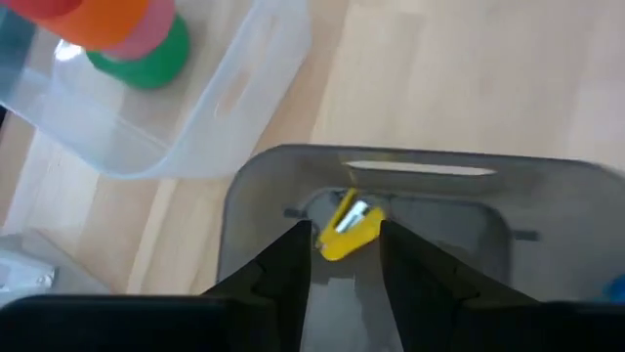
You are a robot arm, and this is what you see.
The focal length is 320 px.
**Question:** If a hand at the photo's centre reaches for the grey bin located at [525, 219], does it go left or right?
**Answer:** Right

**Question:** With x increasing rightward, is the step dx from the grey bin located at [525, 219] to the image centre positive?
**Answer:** No

